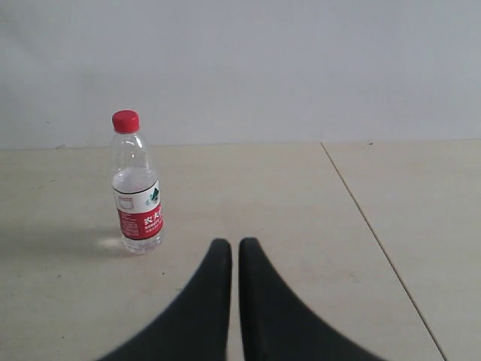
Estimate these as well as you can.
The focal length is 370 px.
The real-world width of the bottle is close to 63 millimeters.
The bottle appears at a camera distance of 516 millimeters.
